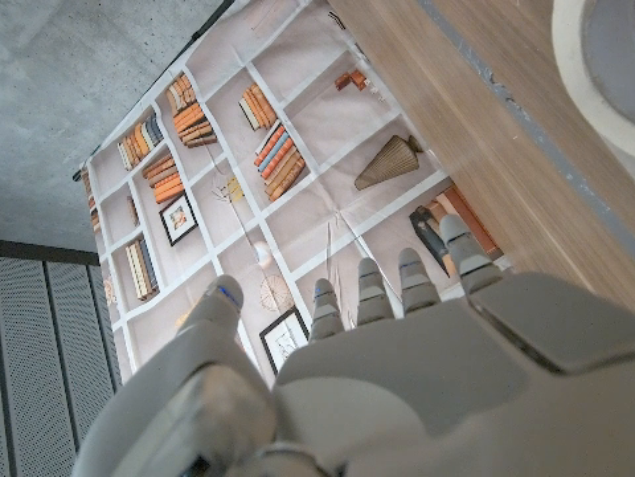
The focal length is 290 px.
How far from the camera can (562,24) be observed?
16.2 centimetres

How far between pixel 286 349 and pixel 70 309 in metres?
1.354

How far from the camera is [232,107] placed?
0.749m

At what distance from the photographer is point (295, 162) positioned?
2.121 ft

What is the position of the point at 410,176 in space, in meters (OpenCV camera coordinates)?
(0.172, -0.105, 0.557)

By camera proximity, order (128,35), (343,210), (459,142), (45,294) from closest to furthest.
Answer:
(459,142) → (343,210) → (128,35) → (45,294)

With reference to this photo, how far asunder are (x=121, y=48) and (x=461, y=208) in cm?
105.1

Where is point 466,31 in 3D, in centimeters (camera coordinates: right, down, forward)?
(13.7, -17.5, 28.2)

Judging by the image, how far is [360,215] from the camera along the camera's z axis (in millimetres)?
568

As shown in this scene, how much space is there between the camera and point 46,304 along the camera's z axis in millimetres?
1262

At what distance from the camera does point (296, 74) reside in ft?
2.267

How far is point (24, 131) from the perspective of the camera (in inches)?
36.97

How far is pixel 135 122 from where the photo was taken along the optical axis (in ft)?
2.951

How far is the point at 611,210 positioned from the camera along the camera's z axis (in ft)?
0.763

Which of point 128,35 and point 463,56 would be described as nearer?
point 463,56

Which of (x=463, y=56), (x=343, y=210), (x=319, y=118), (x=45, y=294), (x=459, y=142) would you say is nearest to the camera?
(x=463, y=56)

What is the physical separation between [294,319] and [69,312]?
1360 mm

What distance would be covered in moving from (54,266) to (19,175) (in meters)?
0.498

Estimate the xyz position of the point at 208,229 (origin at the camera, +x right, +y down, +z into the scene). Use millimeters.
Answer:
(-261, -18, 693)

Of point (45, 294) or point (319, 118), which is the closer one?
point (319, 118)

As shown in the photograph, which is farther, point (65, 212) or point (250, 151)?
point (65, 212)

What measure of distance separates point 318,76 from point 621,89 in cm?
59.4

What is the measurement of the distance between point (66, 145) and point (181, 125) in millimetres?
593
